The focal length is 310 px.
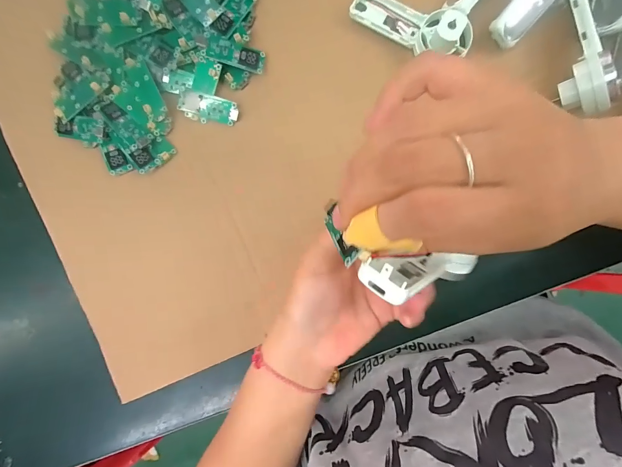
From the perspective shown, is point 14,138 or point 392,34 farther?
point 14,138

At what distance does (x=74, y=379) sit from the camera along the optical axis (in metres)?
0.350

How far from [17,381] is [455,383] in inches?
15.52

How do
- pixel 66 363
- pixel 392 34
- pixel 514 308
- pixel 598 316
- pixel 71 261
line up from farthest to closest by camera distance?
pixel 598 316
pixel 66 363
pixel 514 308
pixel 71 261
pixel 392 34

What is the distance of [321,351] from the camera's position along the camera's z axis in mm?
203

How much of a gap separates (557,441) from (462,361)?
3.01 inches

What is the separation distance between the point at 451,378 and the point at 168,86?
308 millimetres

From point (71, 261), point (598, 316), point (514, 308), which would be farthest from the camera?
point (598, 316)

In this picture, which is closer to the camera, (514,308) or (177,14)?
(177,14)

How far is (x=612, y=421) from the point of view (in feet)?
0.485

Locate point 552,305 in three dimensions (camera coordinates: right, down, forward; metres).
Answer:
(0.237, 0.071, 0.309)

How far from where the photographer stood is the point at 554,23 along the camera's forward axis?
0.791 feet

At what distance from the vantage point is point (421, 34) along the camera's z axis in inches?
9.36

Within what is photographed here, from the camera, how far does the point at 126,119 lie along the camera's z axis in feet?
0.835

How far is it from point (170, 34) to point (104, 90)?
7.0 centimetres

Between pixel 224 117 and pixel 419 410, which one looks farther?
pixel 224 117

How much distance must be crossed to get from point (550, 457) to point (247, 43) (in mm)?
322

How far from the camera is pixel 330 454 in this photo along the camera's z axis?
204mm

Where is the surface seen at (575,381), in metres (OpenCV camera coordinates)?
(0.146, 0.082, 0.174)

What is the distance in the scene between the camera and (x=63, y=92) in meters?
0.259

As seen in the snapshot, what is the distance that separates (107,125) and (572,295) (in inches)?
50.26

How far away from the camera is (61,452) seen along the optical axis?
325 mm

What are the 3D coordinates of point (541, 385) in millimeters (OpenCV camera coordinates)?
(132, 87, 180)
